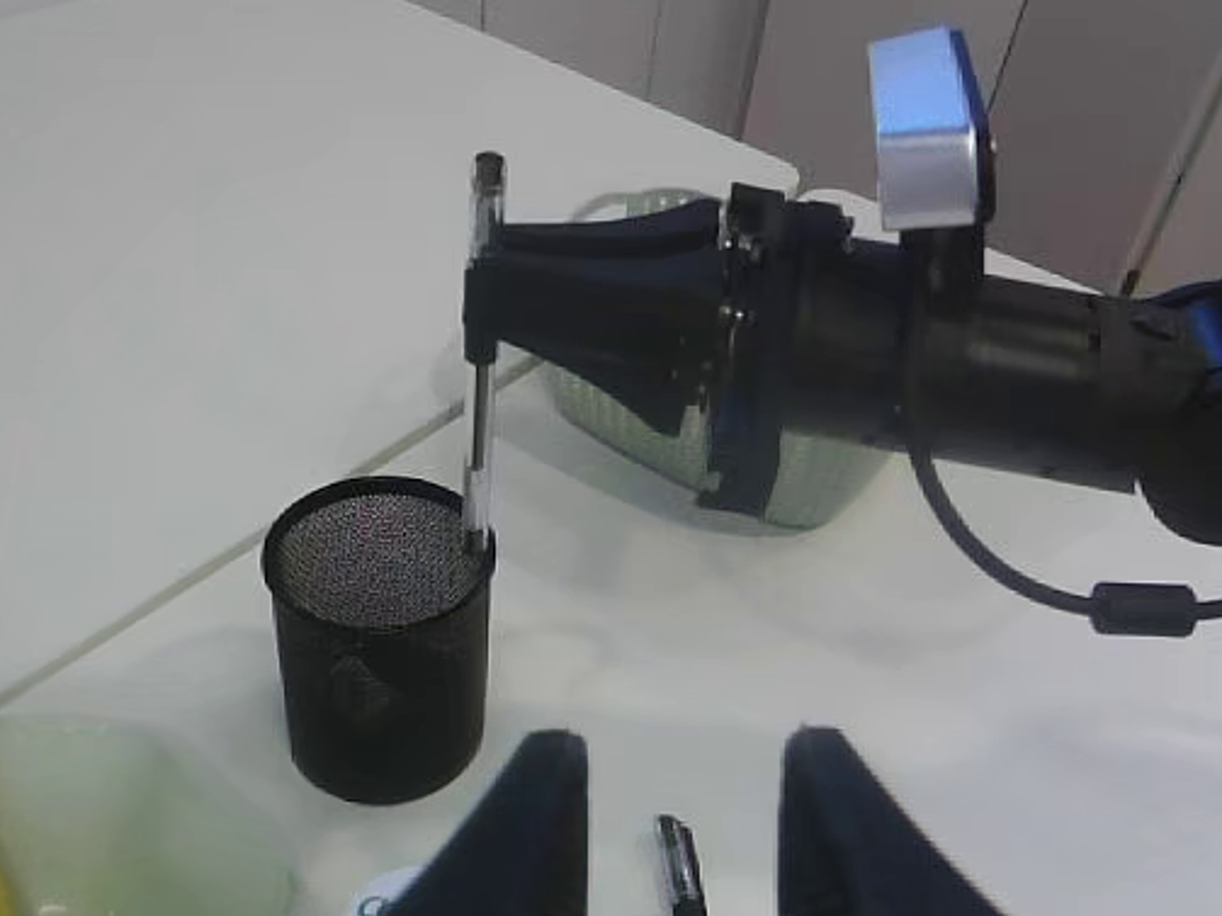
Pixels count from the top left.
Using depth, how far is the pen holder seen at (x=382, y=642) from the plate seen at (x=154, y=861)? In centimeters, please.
around 10.8 cm
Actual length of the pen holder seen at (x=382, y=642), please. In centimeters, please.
around 12.9 cm
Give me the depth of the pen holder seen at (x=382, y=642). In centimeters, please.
around 41.4 cm
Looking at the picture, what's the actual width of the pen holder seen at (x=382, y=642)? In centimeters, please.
around 7.5 cm
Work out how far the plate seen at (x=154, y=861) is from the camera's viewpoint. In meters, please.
around 0.413 m
